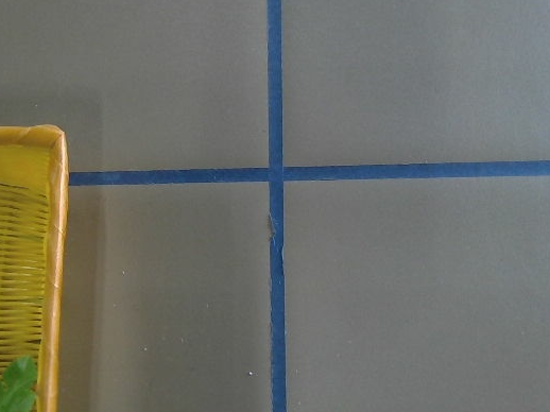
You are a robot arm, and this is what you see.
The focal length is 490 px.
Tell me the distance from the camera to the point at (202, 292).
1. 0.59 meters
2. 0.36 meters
2. 0.36 meters

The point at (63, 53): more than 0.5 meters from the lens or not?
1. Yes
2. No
2. No

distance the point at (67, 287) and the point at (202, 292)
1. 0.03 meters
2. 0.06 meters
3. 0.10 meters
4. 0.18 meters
3. 0.10 meters

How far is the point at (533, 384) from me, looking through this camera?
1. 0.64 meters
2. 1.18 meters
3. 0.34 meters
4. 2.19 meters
3. 0.34 meters

